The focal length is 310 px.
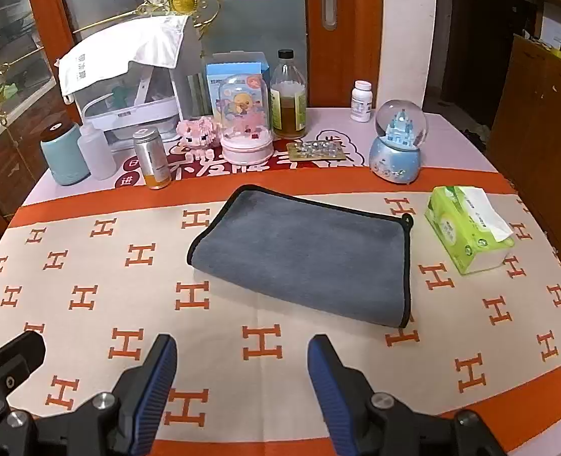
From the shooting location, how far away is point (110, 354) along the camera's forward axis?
1.050 ft

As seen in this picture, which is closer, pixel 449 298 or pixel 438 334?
pixel 438 334

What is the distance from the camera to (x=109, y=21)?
56.4cm

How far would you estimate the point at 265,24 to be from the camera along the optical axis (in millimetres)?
663

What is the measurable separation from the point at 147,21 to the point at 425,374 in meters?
0.783

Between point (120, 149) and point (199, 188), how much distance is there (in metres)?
0.307

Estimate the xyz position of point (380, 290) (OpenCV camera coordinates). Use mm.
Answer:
(127, 75, 368)

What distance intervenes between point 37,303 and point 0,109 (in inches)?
31.68

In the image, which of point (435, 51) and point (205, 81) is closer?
point (205, 81)

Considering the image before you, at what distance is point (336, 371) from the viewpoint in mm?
99

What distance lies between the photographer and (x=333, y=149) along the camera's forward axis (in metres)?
0.624

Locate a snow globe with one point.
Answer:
(397, 141)

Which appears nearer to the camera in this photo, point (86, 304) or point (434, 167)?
point (86, 304)

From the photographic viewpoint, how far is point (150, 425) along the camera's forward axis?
0.251ft

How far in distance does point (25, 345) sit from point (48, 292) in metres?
0.383

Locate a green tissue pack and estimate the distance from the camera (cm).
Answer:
(470, 227), 39.2 cm

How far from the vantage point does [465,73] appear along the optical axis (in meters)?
2.478

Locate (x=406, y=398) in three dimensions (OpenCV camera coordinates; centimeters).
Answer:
(14.9, 18.5, 28.9)

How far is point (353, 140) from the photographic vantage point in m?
0.667
